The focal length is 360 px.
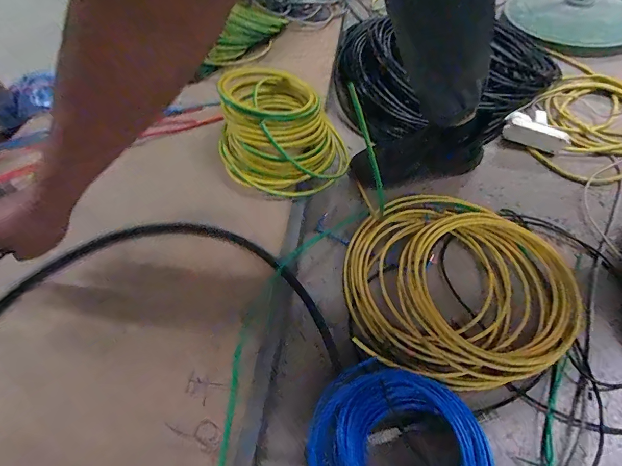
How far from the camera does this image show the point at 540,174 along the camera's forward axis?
74.2 cm

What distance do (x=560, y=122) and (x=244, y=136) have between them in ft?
2.360

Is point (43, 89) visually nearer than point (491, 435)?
No

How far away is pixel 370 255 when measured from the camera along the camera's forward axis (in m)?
0.624

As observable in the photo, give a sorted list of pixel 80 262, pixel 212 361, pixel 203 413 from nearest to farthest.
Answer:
1. pixel 203 413
2. pixel 212 361
3. pixel 80 262

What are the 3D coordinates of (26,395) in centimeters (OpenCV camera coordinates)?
(-34.4, 19.8, 43.7)

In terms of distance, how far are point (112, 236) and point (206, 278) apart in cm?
16.7

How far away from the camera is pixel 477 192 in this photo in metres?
0.730

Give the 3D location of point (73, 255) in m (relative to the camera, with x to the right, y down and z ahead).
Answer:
(-0.355, 0.034, 0.537)

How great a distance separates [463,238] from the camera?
2.068ft

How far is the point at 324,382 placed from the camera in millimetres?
523

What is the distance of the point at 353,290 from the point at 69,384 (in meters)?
0.410

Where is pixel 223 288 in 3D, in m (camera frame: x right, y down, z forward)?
(-0.128, 0.082, 0.526)

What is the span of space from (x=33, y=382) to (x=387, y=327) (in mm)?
475

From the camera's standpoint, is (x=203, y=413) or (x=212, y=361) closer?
(x=203, y=413)

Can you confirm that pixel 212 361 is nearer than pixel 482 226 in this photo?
Yes

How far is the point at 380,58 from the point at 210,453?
0.855 metres

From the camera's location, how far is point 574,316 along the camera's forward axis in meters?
0.528

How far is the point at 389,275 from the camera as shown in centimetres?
59.9

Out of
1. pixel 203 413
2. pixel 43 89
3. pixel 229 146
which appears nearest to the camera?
pixel 203 413

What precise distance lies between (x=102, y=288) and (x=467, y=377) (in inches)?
21.22

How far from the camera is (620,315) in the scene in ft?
1.817

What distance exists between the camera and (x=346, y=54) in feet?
3.039
